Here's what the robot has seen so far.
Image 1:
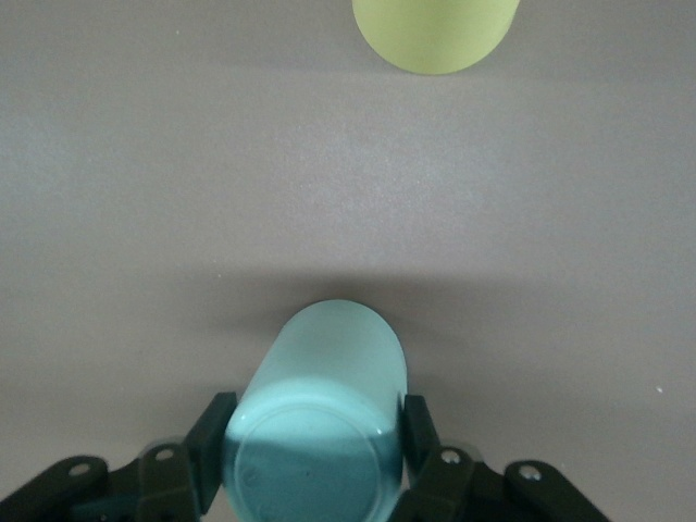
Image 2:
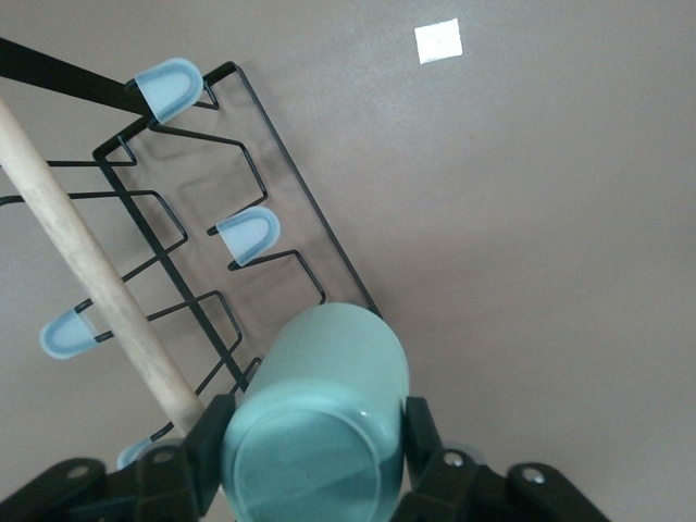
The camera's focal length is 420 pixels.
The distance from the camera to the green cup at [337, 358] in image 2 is 15.0 cm.
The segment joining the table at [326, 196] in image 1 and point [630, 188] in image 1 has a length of 13.9 cm.
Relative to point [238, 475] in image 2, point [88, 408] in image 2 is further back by 24.5 cm.
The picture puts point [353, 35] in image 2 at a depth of 29.7 cm.
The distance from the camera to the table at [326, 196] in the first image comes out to 20.0 cm.
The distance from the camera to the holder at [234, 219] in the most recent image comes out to 17.7 cm.
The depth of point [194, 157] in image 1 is 20.4 cm.
